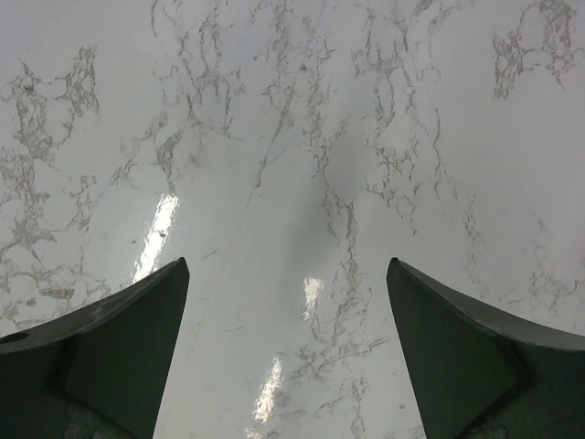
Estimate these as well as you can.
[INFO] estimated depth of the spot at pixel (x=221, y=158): 27.2 cm
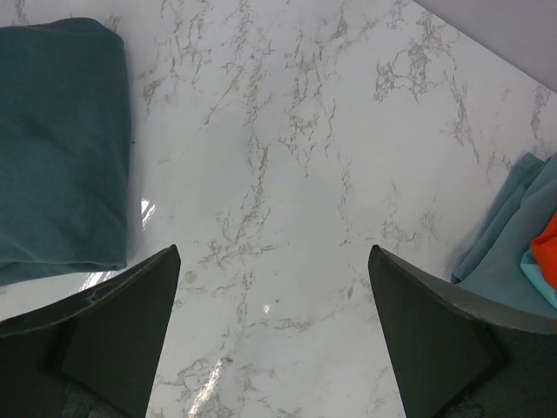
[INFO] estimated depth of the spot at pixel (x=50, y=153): 30.4 cm
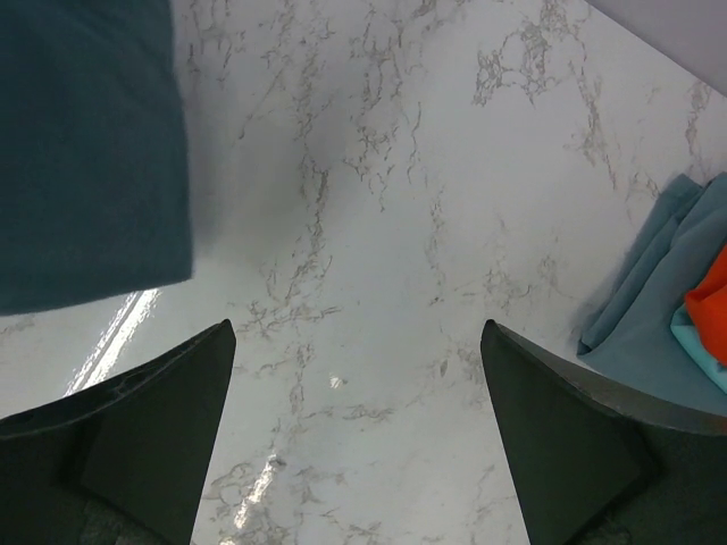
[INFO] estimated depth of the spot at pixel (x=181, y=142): 34.8 cm
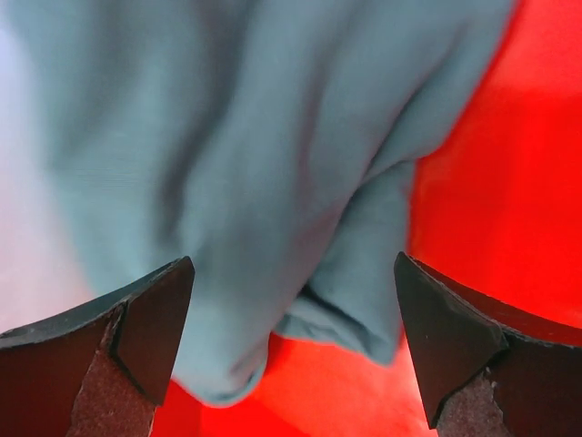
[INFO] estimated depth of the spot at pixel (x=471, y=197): 15.4 cm
